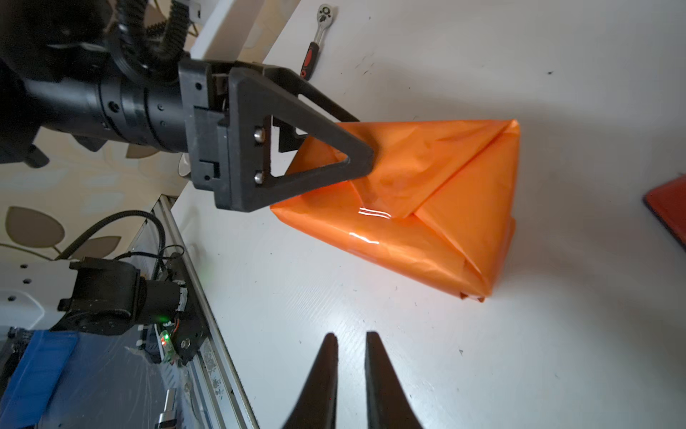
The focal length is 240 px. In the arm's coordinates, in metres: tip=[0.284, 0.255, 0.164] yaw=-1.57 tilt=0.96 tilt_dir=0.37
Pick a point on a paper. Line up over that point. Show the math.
Paper: pixel (427, 193)
Spot straight below the gripper: (348, 346)
Gap right in the image: about 0.035 m
Gap up in the image: about 0.063 m
Image right, in the arm's axes = (cos(yaw), sin(yaw)) = (cos(-1.57), sin(-1.57)) = (0.001, -1.000)
Image up, in the arm's axes = (-sin(yaw), cos(yaw)) = (1.000, 0.001)
Move = gap right * image right + gap up * image up = 0.035 * (0.001, -1.000) + 0.063 * (1.000, 0.001) = (0.063, -0.035) m
New position = tip + move = (0.284, 0.255) + (0.063, -0.035) = (0.347, 0.220) m
Distance to move = sqrt(0.063^2 + (-0.035)^2) = 0.072 m
Already lined up (within 0.02 m)? 0.072 >= 0.02, so no
